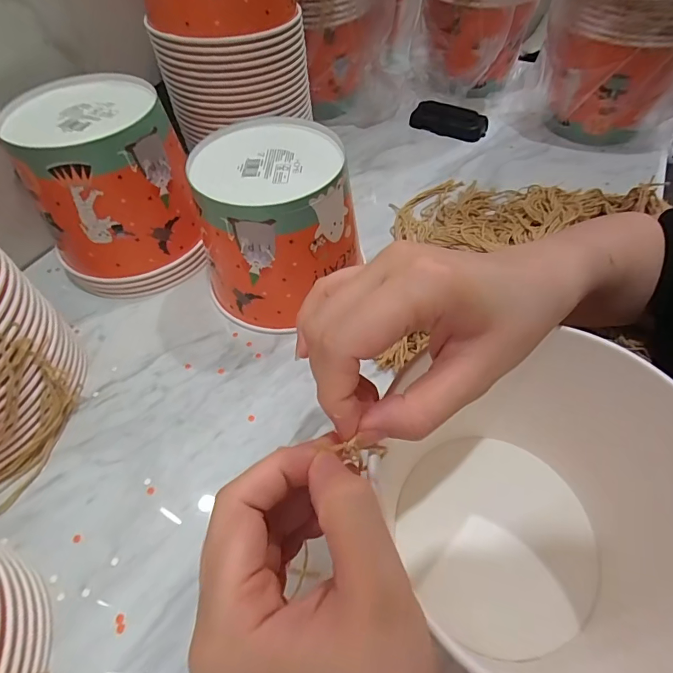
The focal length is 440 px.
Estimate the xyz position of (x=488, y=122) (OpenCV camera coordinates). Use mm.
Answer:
(217, -307, 595)

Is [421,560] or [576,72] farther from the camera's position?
[576,72]

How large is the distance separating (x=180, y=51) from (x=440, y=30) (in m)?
0.37

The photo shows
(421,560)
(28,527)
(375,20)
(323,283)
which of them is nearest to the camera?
(323,283)

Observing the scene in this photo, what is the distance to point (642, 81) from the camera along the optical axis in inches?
18.95

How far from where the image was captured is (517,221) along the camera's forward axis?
1.406 ft

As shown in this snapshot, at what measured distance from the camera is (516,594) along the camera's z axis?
11.13 inches

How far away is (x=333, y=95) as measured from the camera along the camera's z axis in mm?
607

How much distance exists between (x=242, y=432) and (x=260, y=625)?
222 mm

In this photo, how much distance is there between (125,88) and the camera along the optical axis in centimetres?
39.6

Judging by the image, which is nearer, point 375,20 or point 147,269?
point 147,269

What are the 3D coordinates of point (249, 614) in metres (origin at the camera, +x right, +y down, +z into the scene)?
(-0.027, 0.087, 0.149)

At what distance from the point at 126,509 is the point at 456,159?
530 millimetres

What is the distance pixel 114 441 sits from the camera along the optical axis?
0.36 metres

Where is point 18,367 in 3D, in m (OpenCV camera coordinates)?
(-0.220, 0.020, 0.316)

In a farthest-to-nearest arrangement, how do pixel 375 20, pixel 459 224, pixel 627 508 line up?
pixel 375 20 → pixel 459 224 → pixel 627 508

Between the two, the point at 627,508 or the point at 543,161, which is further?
the point at 543,161

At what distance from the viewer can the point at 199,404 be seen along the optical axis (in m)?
0.38

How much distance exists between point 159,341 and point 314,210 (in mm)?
197

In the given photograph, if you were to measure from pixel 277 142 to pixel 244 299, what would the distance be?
143 millimetres

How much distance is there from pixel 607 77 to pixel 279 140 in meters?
0.40

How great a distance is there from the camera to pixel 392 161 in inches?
22.44

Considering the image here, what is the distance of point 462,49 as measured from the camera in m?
0.59
